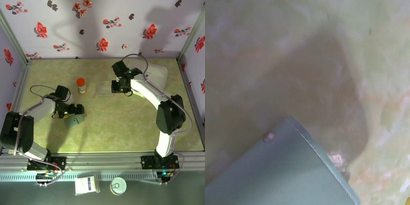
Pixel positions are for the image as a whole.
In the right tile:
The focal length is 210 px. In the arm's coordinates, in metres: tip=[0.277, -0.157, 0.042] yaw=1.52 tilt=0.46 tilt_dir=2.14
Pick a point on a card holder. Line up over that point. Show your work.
Card holder: at (274, 203)
Where the gripper would land: (294, 187)
Offset right in the picture ≈ -0.009 m
Offset up in the picture ≈ -0.006 m
Picture right, in the arm's axes = (cos(yaw), sin(yaw)) = (cos(1.52), sin(1.52)) = (0.051, 0.999)
Picture up, in the arm's axes = (-sin(yaw), cos(yaw)) = (-0.999, 0.051)
Move = offset right × picture right + offset up × picture up = -0.009 × (0.051, 0.999) + (-0.006) × (-0.999, 0.051) = (0.006, -0.009) m
Target = tip + move = (0.277, -0.157) + (0.006, -0.009) = (0.283, -0.166) m
Length of the move = √(0.006² + (-0.009)²) = 0.011 m
Lined up before moving (within 0.02 m)? 0.011 < 0.02, so yes
